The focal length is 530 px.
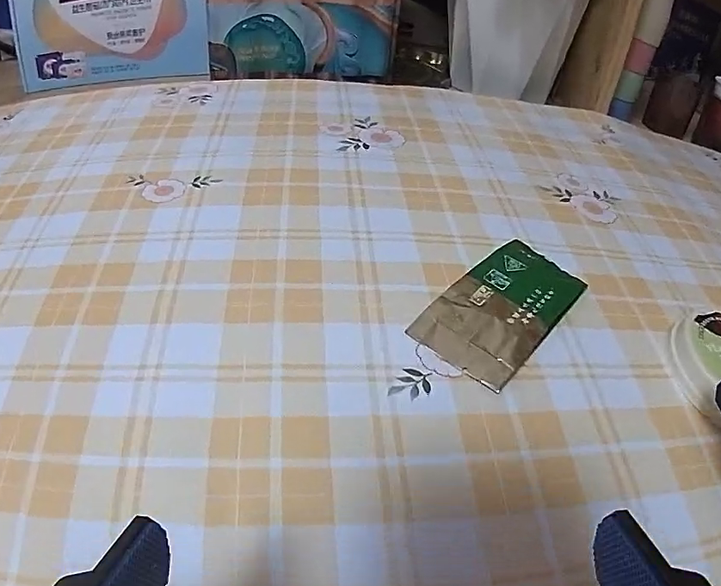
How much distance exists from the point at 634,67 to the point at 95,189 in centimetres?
58.8

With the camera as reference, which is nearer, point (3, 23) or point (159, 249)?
point (159, 249)

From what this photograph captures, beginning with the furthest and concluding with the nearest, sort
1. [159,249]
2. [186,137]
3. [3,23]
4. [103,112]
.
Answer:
1. [3,23]
2. [103,112]
3. [186,137]
4. [159,249]

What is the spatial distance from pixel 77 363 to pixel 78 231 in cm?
11.2

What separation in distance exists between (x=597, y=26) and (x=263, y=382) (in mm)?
560

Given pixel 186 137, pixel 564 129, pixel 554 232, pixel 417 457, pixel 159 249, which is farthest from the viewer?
pixel 564 129

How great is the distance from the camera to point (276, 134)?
1.325 feet

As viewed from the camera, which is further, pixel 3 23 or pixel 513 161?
pixel 3 23

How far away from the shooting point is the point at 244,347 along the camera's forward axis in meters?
0.24

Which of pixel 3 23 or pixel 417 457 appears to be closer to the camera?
pixel 417 457

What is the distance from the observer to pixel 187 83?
0.49 m

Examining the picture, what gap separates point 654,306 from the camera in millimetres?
296

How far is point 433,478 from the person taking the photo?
0.20m

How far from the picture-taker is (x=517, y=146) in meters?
0.44

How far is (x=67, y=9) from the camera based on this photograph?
50.3cm

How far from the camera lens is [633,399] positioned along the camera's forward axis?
0.782 feet

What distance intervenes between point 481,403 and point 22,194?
0.34m

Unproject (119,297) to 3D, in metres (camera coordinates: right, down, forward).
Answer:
(-0.126, -0.001, 0.257)

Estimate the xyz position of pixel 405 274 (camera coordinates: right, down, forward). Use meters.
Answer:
(0.025, -0.010, 0.289)

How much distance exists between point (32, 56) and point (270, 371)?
1.966 ft

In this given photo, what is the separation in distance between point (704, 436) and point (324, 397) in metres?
0.20

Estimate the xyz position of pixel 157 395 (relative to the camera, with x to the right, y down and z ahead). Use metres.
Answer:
(-0.088, 0.042, 0.215)

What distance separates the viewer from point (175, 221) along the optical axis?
1.011ft
